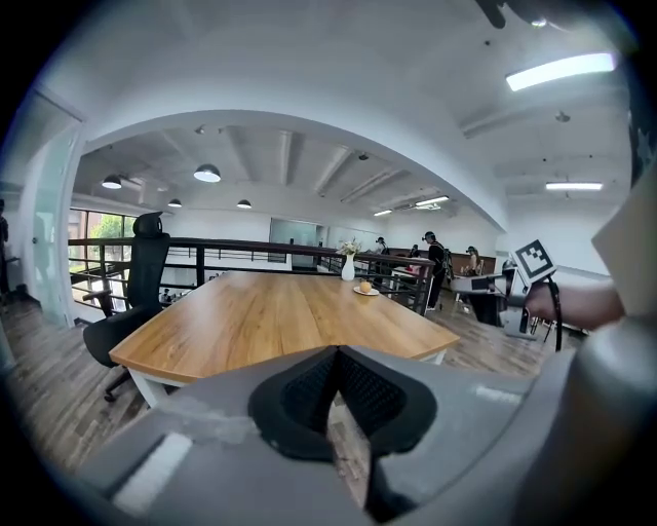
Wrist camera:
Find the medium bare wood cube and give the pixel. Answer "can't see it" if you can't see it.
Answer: can't see it
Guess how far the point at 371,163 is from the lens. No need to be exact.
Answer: About 376 cm.
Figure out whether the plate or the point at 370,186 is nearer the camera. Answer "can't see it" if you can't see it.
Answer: The plate.
